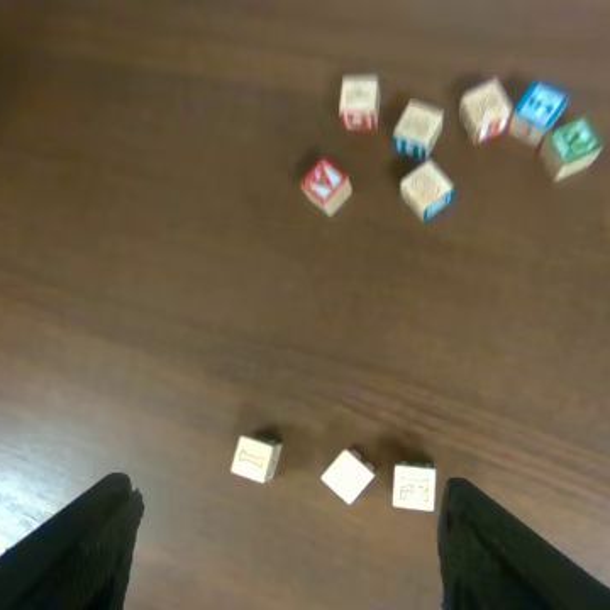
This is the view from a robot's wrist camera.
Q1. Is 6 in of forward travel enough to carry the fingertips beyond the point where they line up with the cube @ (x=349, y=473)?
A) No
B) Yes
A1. A

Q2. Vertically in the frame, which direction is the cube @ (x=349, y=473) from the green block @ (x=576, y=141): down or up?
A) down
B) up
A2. A

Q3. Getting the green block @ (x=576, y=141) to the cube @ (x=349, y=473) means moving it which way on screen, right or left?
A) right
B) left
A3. B

